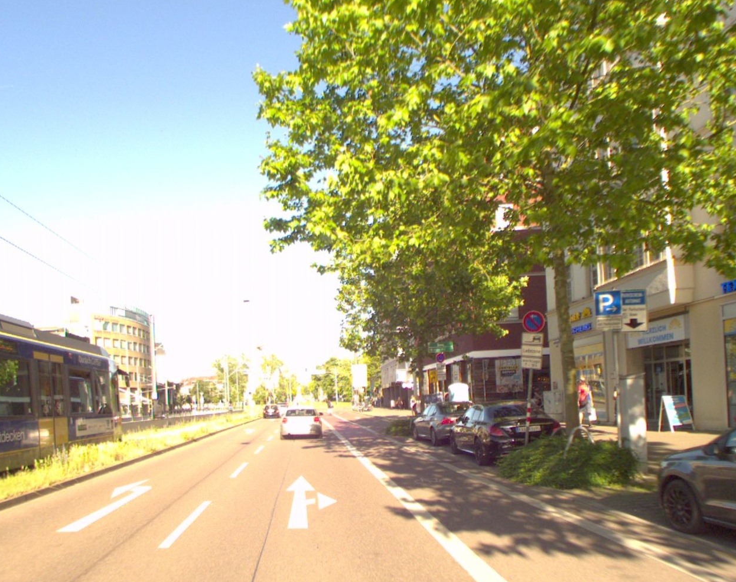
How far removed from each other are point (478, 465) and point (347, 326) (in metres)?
12.4

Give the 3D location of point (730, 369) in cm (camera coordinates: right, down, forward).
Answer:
(947, 221, 1643)

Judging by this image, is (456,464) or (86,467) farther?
(456,464)

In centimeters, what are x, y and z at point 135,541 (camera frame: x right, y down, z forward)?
(-256, 268, 566)

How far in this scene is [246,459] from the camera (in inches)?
569

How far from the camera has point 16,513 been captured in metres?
7.12

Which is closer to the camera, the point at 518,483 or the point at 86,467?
the point at 518,483

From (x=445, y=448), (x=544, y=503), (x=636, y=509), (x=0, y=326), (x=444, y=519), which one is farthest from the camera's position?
(x=445, y=448)

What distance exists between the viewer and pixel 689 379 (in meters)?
19.6

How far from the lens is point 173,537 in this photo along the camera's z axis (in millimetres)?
5915

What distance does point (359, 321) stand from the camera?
2820 centimetres

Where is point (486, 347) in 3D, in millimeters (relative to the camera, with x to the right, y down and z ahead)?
(7690, 3957, 39881)

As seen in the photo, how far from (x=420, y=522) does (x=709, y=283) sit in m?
14.1

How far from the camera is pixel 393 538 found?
603cm

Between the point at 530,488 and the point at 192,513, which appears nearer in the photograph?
the point at 192,513

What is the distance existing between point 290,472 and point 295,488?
2271 millimetres

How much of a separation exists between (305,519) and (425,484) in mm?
3615

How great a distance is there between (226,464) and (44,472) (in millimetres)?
4647

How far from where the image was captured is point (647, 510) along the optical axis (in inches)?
297

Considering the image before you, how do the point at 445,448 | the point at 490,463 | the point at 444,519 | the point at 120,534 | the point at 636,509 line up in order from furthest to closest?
the point at 445,448 > the point at 490,463 > the point at 636,509 > the point at 444,519 > the point at 120,534

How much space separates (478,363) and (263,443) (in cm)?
2196

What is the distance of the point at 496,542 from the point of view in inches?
233

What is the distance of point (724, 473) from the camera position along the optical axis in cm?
582
